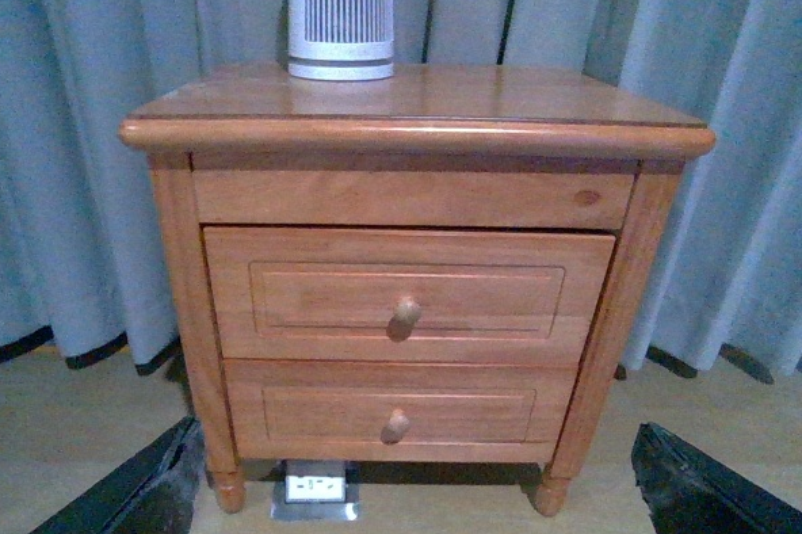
Question for the scene: gripper goes 0.7 metres ahead in its facing direction — is the nightstand @ [409, 134] still beyond it?
Answer:
no
pointing line of jaws within 0.01 metres of the nightstand @ [409, 134]
Answer:
no
